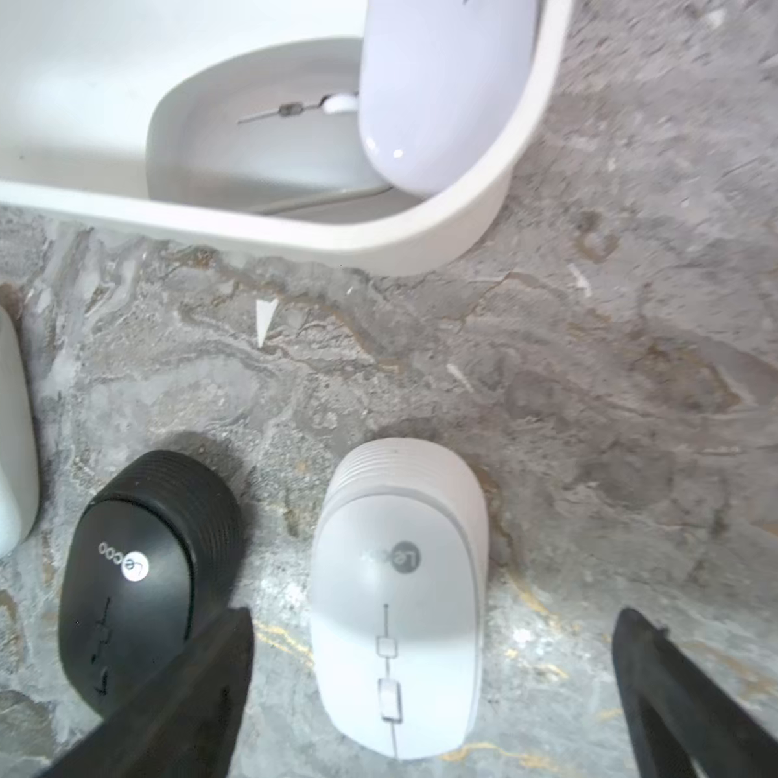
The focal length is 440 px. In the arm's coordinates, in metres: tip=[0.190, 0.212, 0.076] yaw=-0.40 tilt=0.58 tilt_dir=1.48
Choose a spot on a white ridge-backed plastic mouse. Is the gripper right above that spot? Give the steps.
White ridge-backed plastic mouse: pixel (400, 539)
Spot straight below the gripper: (460, 570)
Offset right in the picture: about -0.019 m
Offset up in the picture: about 0.008 m
Picture right, in the arm's axes = (cos(yaw), sin(yaw)) = (cos(-0.40), sin(-0.40)) = (0.921, -0.389)
Picture up, in the arm's axes = (-sin(yaw), cos(yaw)) = (0.389, 0.921)
Move = offset right * picture right + offset up * picture up = -0.019 * (0.921, -0.389) + 0.008 * (0.389, 0.921) = (-0.014, 0.015) m
Goal = tip + move = (0.190, 0.212) + (-0.014, 0.015) = (0.176, 0.227) m
Length of the move = sqrt((-0.014)^2 + 0.015^2) = 0.021 m
Lined up (within 0.02 m)? 0.021 >= 0.02, so no
